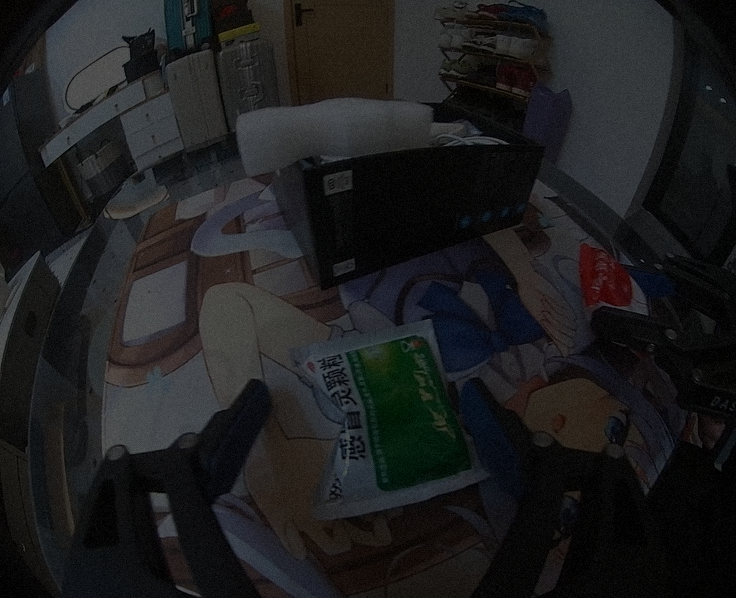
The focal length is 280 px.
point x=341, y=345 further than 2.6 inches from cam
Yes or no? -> yes
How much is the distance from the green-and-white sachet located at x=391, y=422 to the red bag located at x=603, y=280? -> approx. 5.2 inches
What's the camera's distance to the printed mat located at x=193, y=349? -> approx. 5.3 inches
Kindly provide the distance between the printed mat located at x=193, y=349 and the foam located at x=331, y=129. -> approx. 5.2 inches
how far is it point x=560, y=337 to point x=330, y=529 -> approx. 6.2 inches
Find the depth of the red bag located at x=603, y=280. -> approx. 4.5 inches
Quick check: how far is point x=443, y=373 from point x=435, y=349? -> approx. 0.5 inches
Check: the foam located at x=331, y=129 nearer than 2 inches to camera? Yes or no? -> no
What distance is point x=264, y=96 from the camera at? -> approx. 50.8 inches
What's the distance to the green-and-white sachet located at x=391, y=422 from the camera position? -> approx. 4.0 inches
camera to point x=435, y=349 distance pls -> approx. 5.3 inches
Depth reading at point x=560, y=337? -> approx. 5.5 inches
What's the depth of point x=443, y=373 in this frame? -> approx. 5.0 inches
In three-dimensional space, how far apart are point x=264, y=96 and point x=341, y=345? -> approx. 72.6 inches
